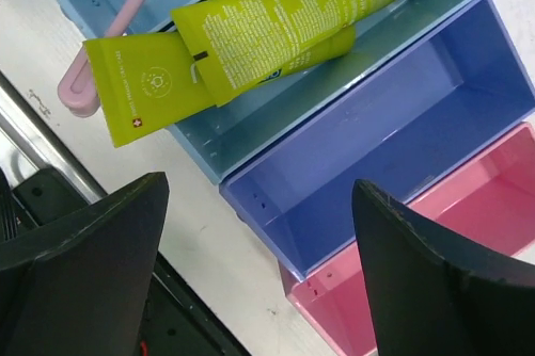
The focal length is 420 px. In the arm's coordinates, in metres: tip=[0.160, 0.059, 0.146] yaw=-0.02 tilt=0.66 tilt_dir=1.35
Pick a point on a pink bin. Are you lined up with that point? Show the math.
Pink bin: pixel (503, 200)
Spot straight below the gripper: (238, 119)
Offset right in the image: about 0.183 m
Offset up in the image: about -0.060 m
Image right, in the arm's axes = (cos(yaw), sin(yaw)) = (cos(-0.02), sin(-0.02)) = (1.000, -0.020)
Image up, in the arm's axes = (-sin(yaw), cos(yaw)) = (0.020, 1.000)
Move = offset right * image right + offset up * image up = 0.183 * (1.000, -0.020) + (-0.060) * (0.020, 1.000) = (0.182, -0.064) m
Target = tip + move = (0.160, 0.059) + (0.182, -0.064) = (0.342, -0.005) m
Length of the move = sqrt(0.182^2 + (-0.064)^2) = 0.193 m
Lined up (within 0.02 m)? 0.193 >= 0.02, so no
